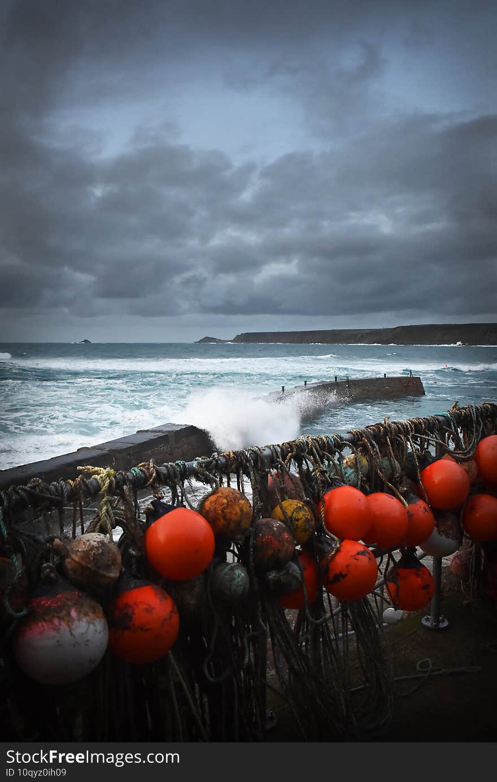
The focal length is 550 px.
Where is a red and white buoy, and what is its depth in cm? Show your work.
Pixel: (59, 633)
Edges: (52, 565), (55, 683)
Span in pixels = √((55 - 52)² + (683 - 565)²) = 118 px
True span ≈ 35.6 cm
Depth = focal length · true span / span in pixels = 550 · 35.6 / 118 = 165.9 cm
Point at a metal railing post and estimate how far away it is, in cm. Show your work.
Pixel: (435, 600)
Edges: (435, 630), (437, 557)
Span in pixels = √((437 - 435)² + (630 - 557)²) = 73 px
True span ≈ 46.0 cm
Depth = focal length · true span / span in pixels = 550 · 46.0 / 73 = 346.6 cm
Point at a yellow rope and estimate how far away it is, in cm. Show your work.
Pixel: (105, 498)
Edges: (97, 467), (110, 536)
Span in pixels = √((110 - 97)² + (536 - 467)²) = 70 px
True span ≈ 27.0 cm
Depth = focal length · true span / span in pixels = 550 · 27.0 / 70 = 212.1 cm
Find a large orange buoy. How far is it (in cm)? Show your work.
Pixel: (142, 622)
Edges: (138, 663), (146, 582)
Span in pixels = √((146 - 138)² + (663 - 582)²) = 81 px
True span ≈ 27.3 cm
Depth = focal length · true span / span in pixels = 550 · 27.3 / 81 = 185.4 cm
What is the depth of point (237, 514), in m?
2.17
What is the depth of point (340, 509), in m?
2.37
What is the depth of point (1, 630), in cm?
168.1
